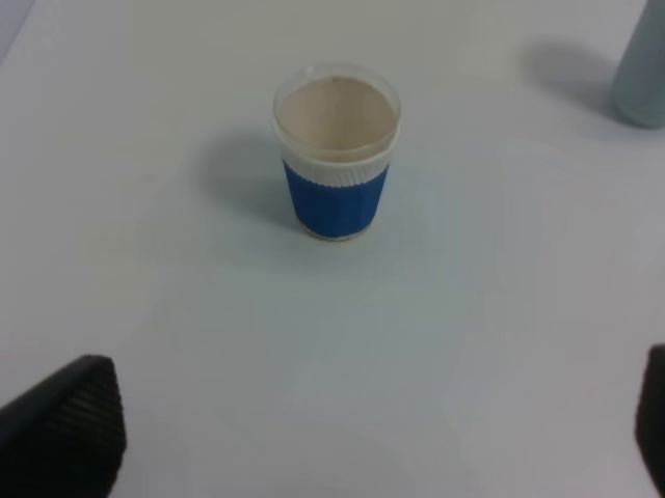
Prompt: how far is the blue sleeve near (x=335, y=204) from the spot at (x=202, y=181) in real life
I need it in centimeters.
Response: Roughly 12 cm.

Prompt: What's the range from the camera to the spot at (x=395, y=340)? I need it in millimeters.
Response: 378 mm or so.

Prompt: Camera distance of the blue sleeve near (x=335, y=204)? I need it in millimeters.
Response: 384 mm, roughly.

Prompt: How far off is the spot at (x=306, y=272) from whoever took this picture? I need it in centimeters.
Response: The spot at (x=306, y=272) sits about 41 cm away.

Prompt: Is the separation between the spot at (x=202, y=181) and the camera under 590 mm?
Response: Yep.

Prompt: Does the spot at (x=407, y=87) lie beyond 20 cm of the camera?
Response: Yep.

